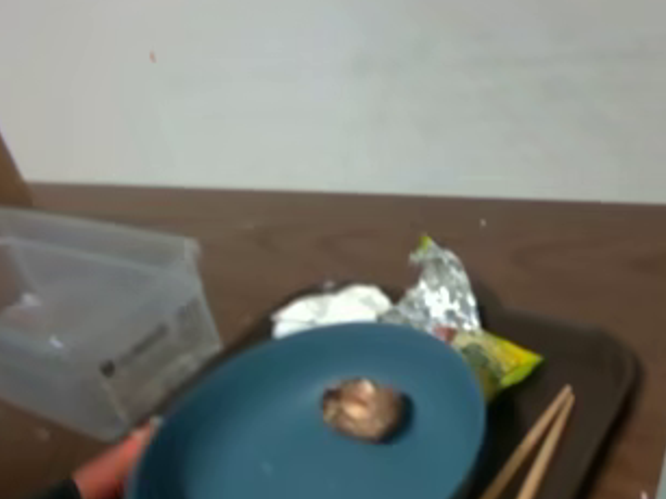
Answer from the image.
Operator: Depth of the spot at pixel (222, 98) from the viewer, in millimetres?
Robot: 827 mm
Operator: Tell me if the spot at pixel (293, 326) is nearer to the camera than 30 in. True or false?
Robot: true
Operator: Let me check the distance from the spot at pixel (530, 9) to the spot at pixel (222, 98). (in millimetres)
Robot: 376 mm
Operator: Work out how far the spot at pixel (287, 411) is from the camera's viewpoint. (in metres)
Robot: 0.48 m
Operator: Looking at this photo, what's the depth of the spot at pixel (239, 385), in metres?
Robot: 0.48 m
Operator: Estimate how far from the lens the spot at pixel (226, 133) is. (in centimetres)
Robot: 85 cm
